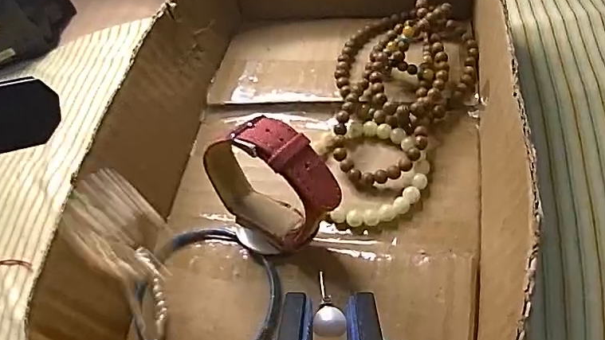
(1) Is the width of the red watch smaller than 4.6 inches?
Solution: Yes.
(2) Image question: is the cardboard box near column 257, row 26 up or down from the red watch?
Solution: Up.
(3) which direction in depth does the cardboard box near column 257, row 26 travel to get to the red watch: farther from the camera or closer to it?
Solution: Closer.
